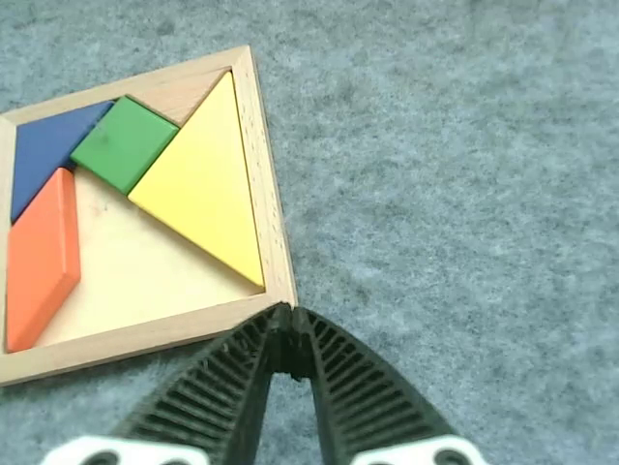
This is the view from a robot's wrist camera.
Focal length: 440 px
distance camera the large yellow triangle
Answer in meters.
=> Around 0.167 m.
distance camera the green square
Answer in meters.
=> Around 0.180 m.
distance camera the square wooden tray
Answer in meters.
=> Around 0.157 m.
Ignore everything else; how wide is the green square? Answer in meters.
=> Around 0.034 m.
